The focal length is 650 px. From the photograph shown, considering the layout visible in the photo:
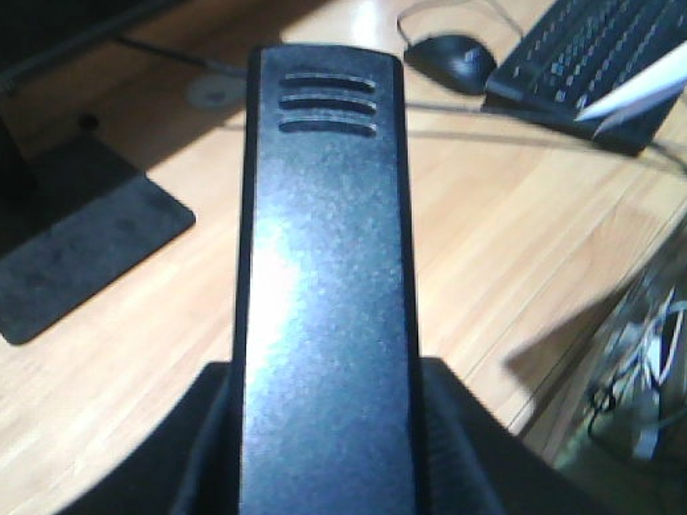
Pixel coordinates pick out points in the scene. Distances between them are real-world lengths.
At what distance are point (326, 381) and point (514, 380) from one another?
13.46 inches

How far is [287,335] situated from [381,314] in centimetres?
1.6

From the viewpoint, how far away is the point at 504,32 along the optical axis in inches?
27.16

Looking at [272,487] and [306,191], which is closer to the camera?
[272,487]

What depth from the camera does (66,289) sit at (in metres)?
0.479

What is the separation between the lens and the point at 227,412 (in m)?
0.102

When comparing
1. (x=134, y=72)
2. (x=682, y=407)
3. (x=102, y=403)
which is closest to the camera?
(x=102, y=403)

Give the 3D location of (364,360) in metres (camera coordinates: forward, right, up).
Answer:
(0.105, 0.003, -0.017)

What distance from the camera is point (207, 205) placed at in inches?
21.29

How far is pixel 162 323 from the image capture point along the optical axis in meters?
0.463

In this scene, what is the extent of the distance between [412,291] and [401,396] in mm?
19

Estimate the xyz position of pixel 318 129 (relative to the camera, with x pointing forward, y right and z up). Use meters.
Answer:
(0.122, -0.005, 0.024)

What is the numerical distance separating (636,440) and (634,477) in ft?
0.195

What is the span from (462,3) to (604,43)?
0.597 ft

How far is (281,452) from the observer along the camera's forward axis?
0.099 meters

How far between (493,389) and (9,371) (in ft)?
1.064

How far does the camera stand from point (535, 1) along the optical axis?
0.726 metres

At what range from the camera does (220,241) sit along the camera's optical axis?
0.512 metres

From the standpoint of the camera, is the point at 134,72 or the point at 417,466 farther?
the point at 134,72

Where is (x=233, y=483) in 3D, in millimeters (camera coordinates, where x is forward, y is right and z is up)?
(96, -16, -33)

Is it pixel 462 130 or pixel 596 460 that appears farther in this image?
pixel 596 460

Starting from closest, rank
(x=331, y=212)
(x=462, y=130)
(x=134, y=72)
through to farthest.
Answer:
1. (x=331, y=212)
2. (x=462, y=130)
3. (x=134, y=72)

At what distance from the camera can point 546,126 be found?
1.909ft
